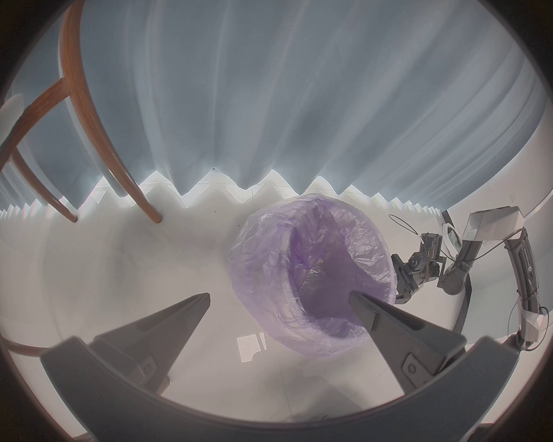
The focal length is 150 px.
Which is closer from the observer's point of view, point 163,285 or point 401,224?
point 163,285

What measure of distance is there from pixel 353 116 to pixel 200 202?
0.465 m

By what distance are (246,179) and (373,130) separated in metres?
0.422

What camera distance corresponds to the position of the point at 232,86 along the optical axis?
0.222 m

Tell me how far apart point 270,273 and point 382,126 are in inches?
19.98

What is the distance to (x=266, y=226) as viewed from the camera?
205mm

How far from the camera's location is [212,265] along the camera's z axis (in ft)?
1.184

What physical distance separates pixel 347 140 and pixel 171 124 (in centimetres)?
49.3

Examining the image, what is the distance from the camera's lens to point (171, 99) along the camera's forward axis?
176mm

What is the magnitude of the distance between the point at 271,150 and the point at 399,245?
776 mm

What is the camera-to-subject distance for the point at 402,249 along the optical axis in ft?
2.083

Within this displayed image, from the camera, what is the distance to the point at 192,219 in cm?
39.4

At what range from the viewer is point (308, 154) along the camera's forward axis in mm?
404

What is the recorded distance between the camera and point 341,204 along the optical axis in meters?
0.238

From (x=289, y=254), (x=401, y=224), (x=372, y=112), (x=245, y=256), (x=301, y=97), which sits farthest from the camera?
(x=401, y=224)

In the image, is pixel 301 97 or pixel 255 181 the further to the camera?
pixel 255 181

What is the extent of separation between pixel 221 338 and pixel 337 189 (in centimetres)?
63.8

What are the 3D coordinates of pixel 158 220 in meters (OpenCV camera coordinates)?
(-0.325, -0.002, 0.351)

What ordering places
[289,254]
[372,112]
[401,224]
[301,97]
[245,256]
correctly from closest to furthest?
1. [289,254]
2. [245,256]
3. [301,97]
4. [372,112]
5. [401,224]

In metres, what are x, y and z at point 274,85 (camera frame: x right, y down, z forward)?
(-0.002, -0.218, 0.189)

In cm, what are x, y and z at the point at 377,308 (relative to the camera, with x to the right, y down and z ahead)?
(5.1, 4.4, 6.0)

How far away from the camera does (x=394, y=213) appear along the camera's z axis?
2.449 ft
